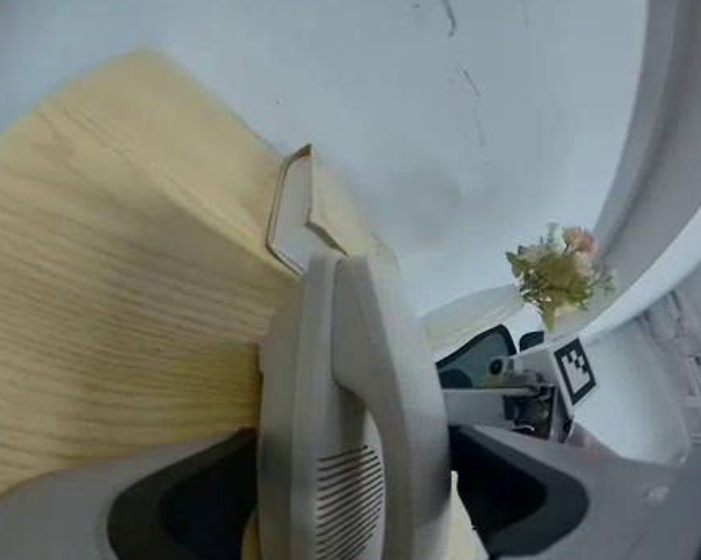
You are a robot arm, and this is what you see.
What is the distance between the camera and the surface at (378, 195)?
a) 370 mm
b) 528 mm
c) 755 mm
a) 370 mm
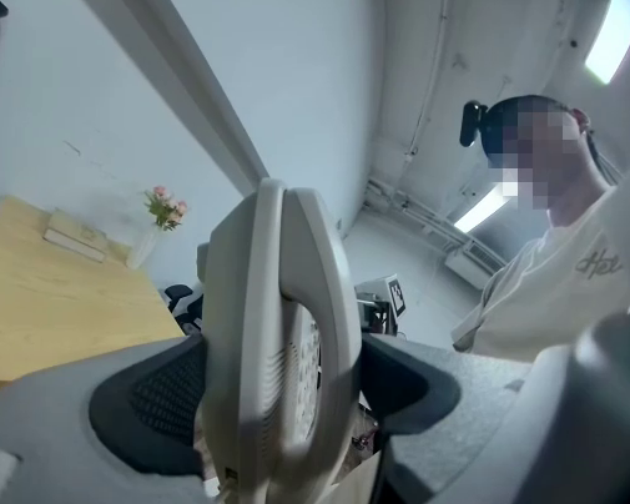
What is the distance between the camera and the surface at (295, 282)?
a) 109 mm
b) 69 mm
b) 69 mm
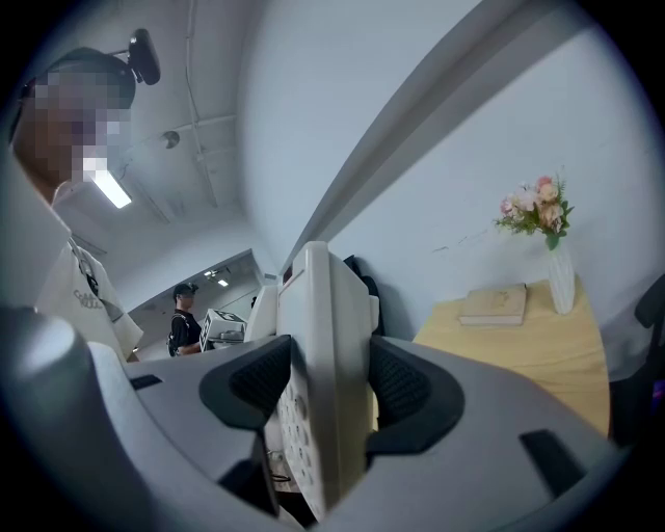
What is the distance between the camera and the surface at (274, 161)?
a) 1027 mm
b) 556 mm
a) 1027 mm
